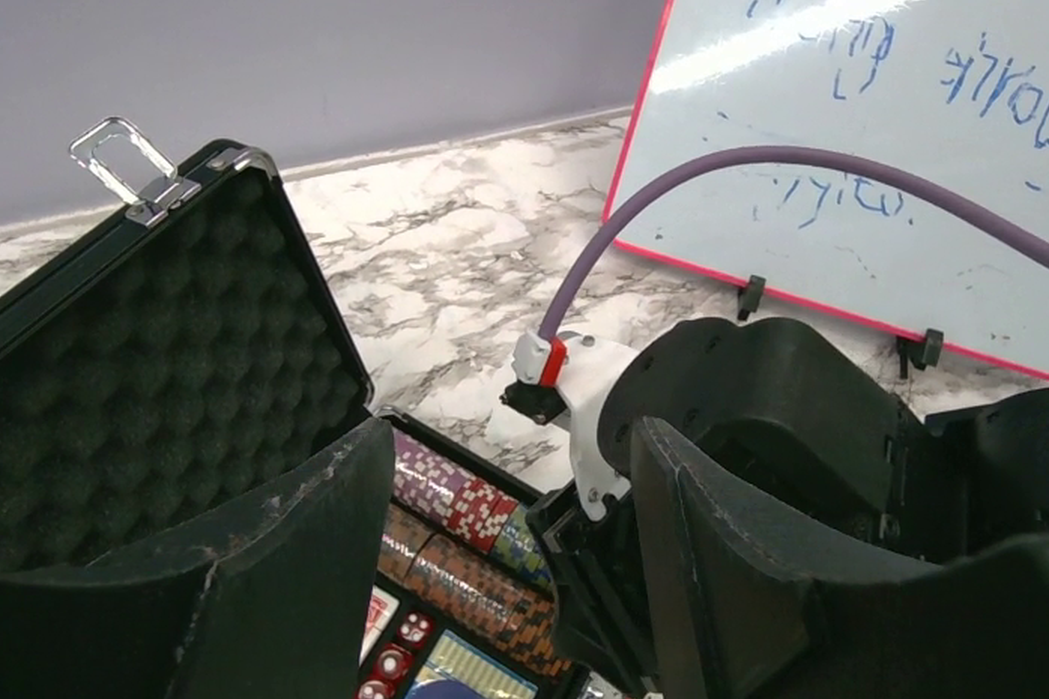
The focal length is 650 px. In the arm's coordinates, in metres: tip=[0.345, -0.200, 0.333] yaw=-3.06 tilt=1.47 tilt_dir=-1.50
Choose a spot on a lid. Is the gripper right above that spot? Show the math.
Lid: pixel (154, 376)
Where the gripper would land: (464, 652)
Error right in the picture ≈ -0.154 m
Error up in the picture ≈ 0.090 m
Picture right, in the arm's axes = (cos(yaw), sin(yaw)) = (cos(-3.06), sin(-3.06)) = (-0.997, -0.082)
Picture up, in the arm's axes = (-sin(yaw), cos(yaw)) = (0.082, -0.997)
Move = error right × picture right + error up × picture up = -0.154 × (-0.997, -0.082) + 0.090 × (0.082, -0.997) = (0.161, -0.077) m
Goal = tip + move = (0.345, -0.200) + (0.161, -0.077) = (0.506, -0.277) m
Length of the move = √(0.161² + (-0.077)²) = 0.178 m
Lined up (within 0.02 m)? 0.178 ≥ 0.02, so no
